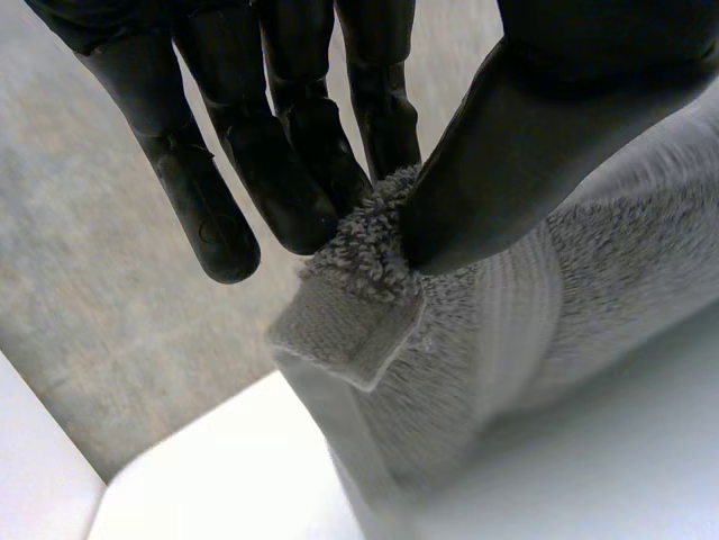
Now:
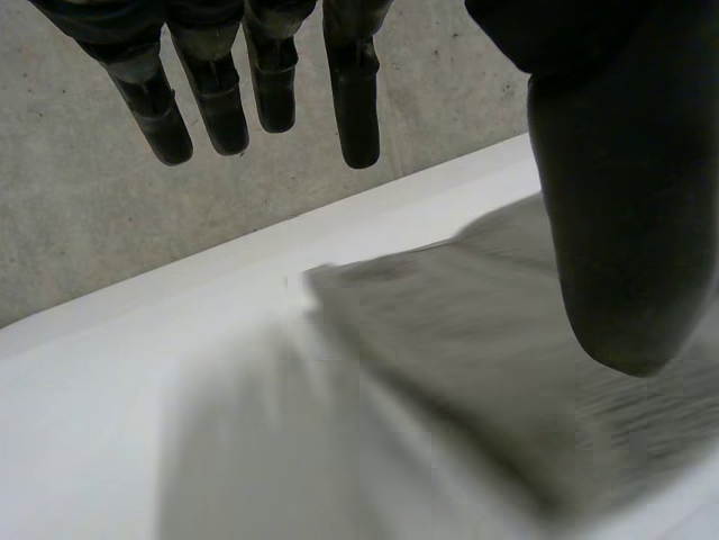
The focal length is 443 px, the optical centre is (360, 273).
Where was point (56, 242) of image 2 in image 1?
[158, 384]
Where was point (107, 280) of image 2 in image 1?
[202, 409]
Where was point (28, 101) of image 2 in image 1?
[127, 272]
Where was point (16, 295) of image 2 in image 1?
[130, 436]
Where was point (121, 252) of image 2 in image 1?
[212, 382]
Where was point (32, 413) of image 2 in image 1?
out of view
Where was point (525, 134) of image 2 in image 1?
hidden
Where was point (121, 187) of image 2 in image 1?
[206, 326]
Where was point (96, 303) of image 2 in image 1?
[199, 434]
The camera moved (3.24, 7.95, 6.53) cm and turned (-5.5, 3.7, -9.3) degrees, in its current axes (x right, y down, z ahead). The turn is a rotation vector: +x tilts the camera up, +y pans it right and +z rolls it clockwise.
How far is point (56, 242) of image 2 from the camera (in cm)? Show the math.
Match in image 1: (158, 384)
Lens distortion: small
With the camera's turn undone = (158, 384) rotated by (5.5, -3.7, 9.3) degrees = (114, 306)
Disparity in y = 306 − 242 = 64 px
Pixels from centre = 306 − 273 = 33 px
Depth = (focal length × move down − pixels from centre × move ahead) ÷ disparity = (443 × 7.95 − 33 × 6.53) ÷ 64 = (3521.85 − 215.49) ÷ 64 = 3306.36 ÷ 64 = 51.7 cm
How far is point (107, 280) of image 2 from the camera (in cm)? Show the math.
Match in image 1: (202, 409)
Lens distortion: small
With the camera's turn undone = (202, 409) rotated by (5.5, -3.7, 9.3) degrees = (156, 337)
Disparity in y = 337 − 280 = 57 px
Pixels from centre = 337 − 273 = 64 px
Depth = (focal length × move down − pixels from centre × move ahead) ÷ disparity = (443 × 7.95 − 64 × 6.53) ÷ 57 = (3521.85 − 417.92) ÷ 57 = 3103.93 ÷ 57 = 54.5 cm
